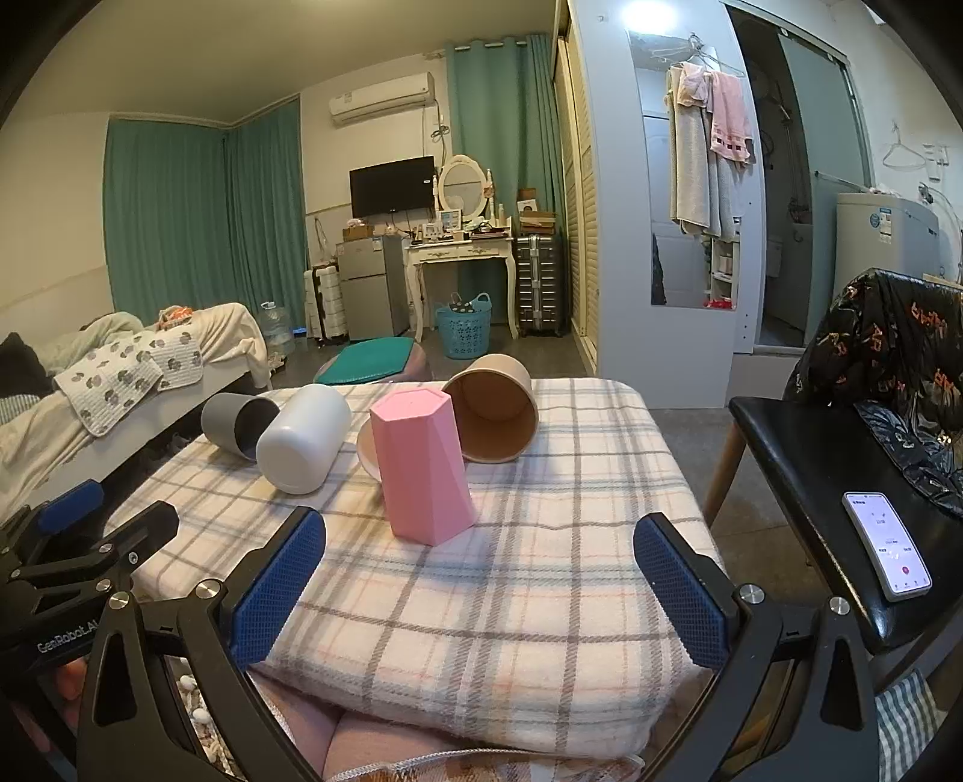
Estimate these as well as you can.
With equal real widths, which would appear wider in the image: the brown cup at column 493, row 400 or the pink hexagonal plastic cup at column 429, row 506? the pink hexagonal plastic cup
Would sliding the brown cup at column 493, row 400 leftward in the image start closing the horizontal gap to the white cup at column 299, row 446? yes
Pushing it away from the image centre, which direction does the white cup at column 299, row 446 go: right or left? left
